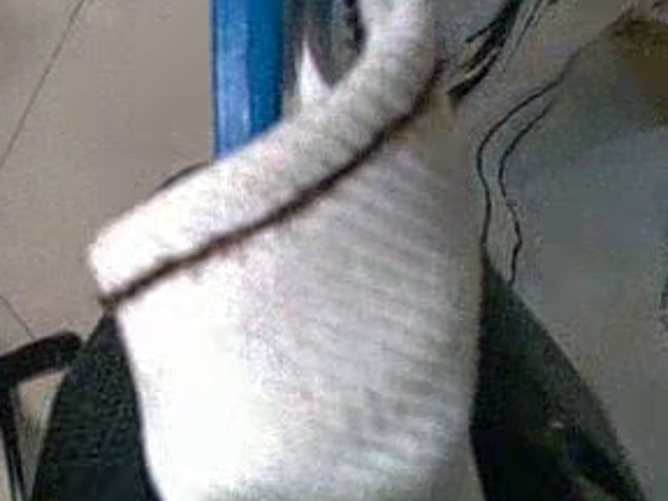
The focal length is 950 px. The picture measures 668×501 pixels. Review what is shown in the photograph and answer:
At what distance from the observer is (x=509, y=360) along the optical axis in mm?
75

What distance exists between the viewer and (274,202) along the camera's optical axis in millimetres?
59

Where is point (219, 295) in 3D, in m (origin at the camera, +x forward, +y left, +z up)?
(0.059, 0.007, -0.003)

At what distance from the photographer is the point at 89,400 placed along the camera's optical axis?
0.070 meters

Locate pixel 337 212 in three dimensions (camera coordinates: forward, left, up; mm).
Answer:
(60, 0, 2)

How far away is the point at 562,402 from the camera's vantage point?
0.074 metres

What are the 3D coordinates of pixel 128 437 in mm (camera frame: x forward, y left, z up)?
(67, 15, -13)

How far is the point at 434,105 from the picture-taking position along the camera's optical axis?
64 millimetres

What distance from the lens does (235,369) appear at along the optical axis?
0.197 feet

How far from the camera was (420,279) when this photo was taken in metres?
0.063

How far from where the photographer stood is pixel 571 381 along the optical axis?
0.076 metres

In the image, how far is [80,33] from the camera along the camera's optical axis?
3.409ft
